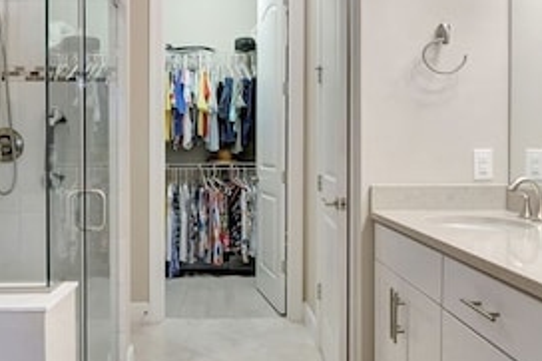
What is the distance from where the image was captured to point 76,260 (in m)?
2.12

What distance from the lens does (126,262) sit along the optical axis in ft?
9.08

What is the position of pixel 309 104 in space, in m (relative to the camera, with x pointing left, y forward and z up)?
(-0.24, 3.45, 0.48)

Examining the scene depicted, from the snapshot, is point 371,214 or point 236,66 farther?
point 236,66

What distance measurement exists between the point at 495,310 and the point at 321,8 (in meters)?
2.15

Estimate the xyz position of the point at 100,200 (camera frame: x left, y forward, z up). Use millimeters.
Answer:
(762, 2439, -86)

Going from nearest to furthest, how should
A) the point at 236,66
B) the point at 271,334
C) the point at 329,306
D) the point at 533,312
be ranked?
the point at 533,312, the point at 329,306, the point at 271,334, the point at 236,66

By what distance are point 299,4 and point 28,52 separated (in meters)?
1.85

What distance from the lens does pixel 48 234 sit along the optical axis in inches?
71.9

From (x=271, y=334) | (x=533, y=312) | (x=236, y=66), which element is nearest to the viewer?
(x=533, y=312)

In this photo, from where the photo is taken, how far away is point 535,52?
6.75ft

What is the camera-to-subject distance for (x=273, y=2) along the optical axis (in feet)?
12.2

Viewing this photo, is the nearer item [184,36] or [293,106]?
[293,106]

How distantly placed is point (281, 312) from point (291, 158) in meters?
1.06

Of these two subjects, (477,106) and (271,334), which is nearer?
(477,106)

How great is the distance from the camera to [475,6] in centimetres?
215

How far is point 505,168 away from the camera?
220 cm

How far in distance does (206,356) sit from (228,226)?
6.02 ft

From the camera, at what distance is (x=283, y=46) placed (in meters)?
3.54

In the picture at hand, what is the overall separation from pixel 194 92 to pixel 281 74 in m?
1.26

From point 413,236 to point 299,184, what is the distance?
6.17 ft

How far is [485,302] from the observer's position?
1.25 meters

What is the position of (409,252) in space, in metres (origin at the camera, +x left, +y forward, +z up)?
(-0.43, 1.74, -0.22)
